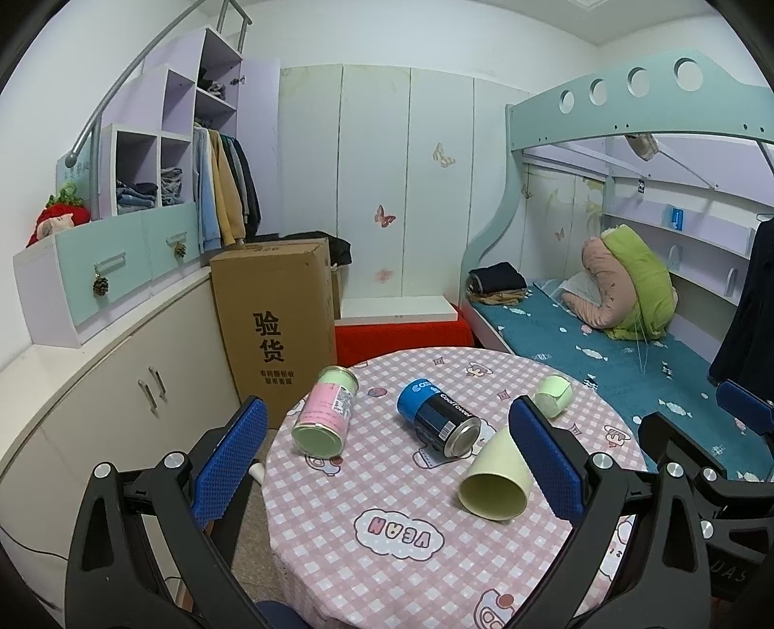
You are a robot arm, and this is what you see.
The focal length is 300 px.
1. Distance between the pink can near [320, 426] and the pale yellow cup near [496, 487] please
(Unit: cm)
22.4 centimetres
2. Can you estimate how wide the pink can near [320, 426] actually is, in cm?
6.2 centimetres
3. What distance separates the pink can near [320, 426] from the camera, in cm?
33.8 centimetres
